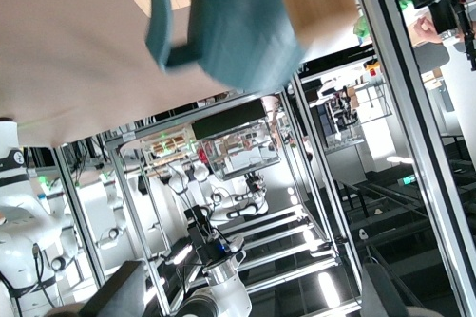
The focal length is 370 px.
Operator: right shift needed to reach the cup at (x=228, y=18)?
Robot: no
